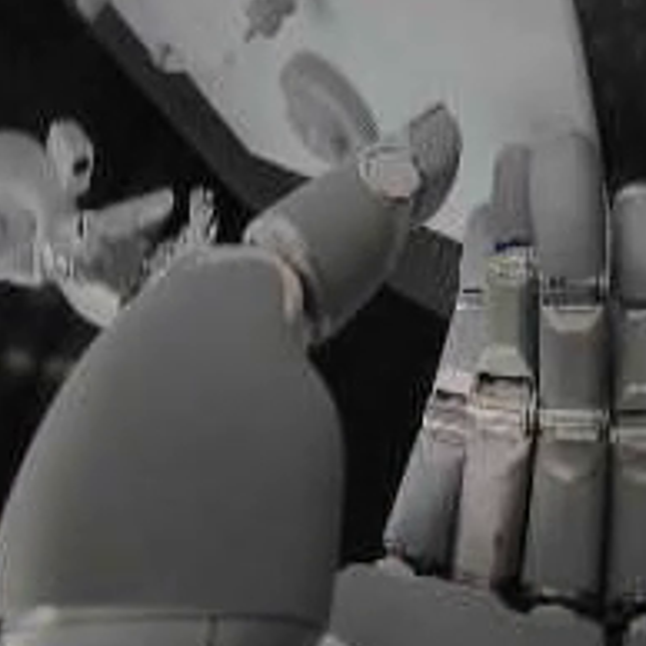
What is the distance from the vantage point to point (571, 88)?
0.11m

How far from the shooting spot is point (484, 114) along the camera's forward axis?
0.462 feet

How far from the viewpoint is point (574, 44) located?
3.75 inches

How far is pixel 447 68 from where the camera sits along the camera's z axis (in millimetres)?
138

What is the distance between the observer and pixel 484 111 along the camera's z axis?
5.51 inches

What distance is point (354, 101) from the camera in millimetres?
187

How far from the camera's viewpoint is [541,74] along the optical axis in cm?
11.1

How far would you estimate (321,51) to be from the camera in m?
0.18

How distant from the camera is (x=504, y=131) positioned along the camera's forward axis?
0.14 metres
